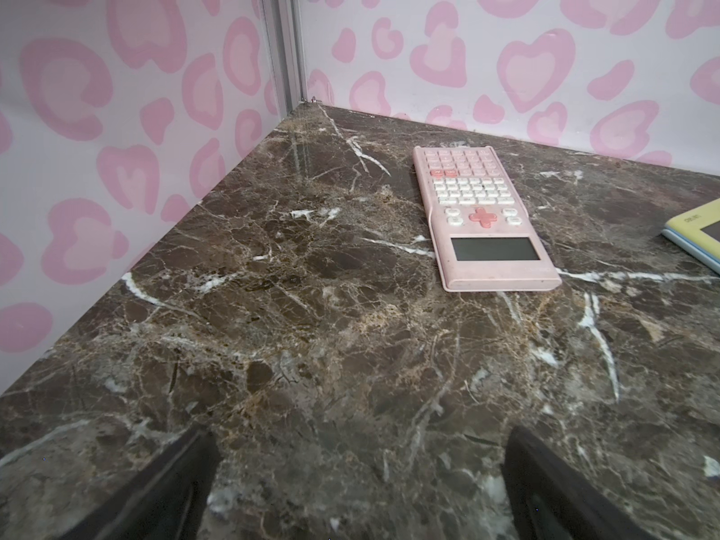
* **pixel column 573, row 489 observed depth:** 2.6 inches
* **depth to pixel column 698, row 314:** 8.0 inches
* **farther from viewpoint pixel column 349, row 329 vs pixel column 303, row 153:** Pixel column 303, row 153
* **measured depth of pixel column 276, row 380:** 6.9 inches
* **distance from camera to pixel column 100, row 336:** 7.7 inches
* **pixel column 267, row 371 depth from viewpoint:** 7.1 inches
